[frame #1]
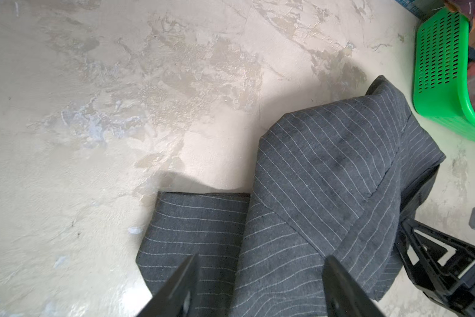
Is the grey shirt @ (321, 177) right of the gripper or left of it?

right

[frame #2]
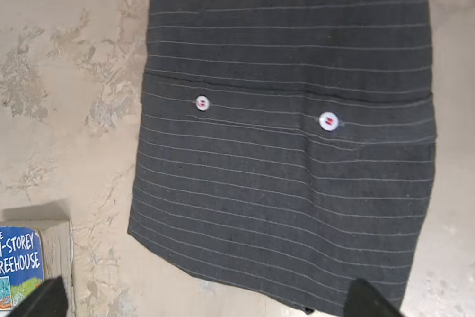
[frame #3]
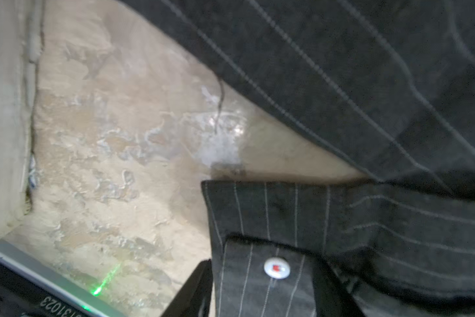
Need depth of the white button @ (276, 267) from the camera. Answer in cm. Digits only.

8.9

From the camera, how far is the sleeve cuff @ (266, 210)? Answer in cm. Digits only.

8.2

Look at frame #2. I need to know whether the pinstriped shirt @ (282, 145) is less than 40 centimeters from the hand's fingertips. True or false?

true

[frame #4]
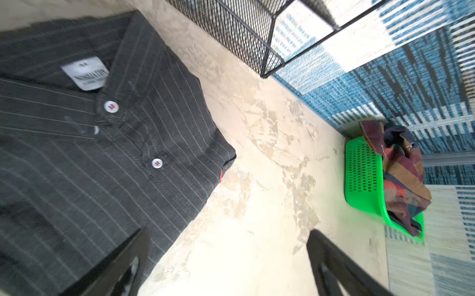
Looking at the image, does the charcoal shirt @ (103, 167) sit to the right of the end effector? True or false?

false

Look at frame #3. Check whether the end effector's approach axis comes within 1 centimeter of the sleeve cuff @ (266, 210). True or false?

false

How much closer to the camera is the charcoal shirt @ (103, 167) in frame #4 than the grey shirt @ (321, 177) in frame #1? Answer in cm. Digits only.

5.4

